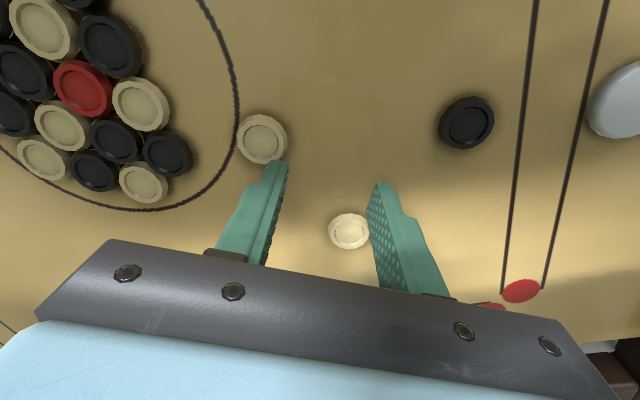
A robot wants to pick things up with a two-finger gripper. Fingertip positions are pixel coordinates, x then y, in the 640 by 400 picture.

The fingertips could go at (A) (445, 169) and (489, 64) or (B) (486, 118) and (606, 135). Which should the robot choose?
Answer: A

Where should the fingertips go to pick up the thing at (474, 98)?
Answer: [[430, 157], [499, 80]]

